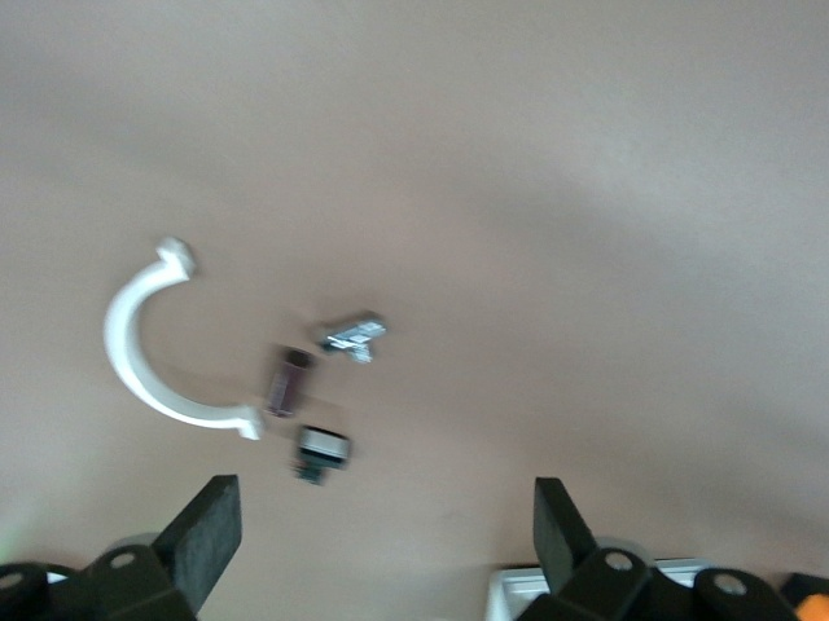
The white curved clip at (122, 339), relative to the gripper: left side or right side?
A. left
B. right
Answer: A
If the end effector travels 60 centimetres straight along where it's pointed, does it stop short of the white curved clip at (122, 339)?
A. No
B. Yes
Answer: A
